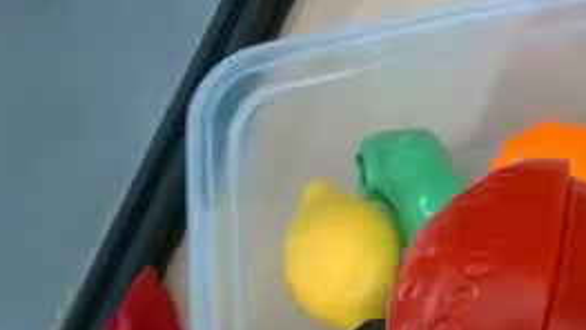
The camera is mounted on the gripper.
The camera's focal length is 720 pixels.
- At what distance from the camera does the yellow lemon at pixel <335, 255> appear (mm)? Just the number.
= 242
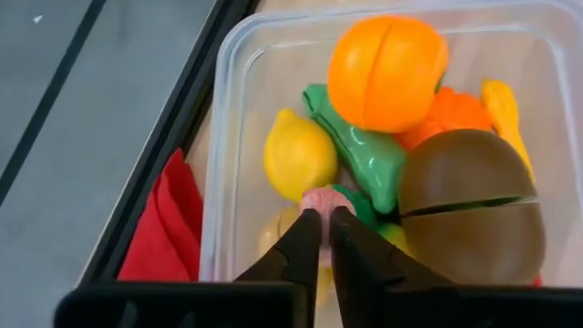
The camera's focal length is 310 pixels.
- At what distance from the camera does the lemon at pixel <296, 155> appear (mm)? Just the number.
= 166
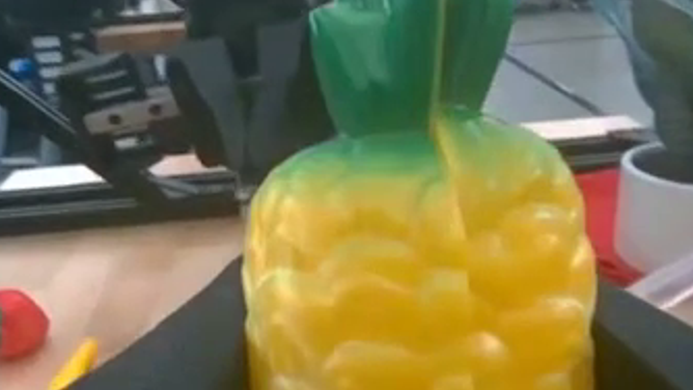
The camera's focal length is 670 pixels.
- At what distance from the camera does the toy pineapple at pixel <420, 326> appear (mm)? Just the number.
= 72
